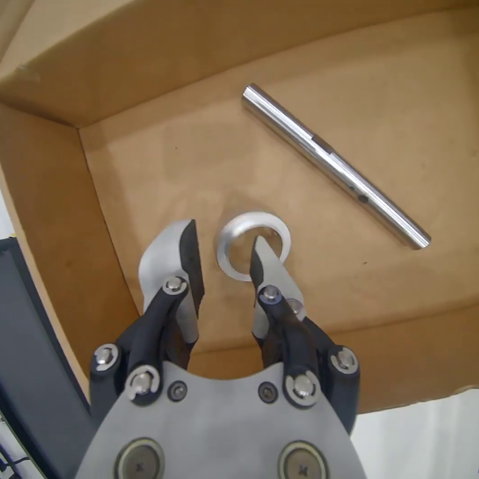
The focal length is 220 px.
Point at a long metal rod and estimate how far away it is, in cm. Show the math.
Location: (336, 165)
Edges: (245, 90), (427, 246)
Size in the image = sqrt((427 - 245)^2 + (246 - 90)^2) = 240 px
Real size: about 15.6 cm
Distance from the camera = focal length * real size / size in the image = 220 * 15.6 / 240 = 14.3 cm
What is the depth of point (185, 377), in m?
0.06
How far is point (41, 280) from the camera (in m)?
0.11
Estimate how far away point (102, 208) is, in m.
0.17
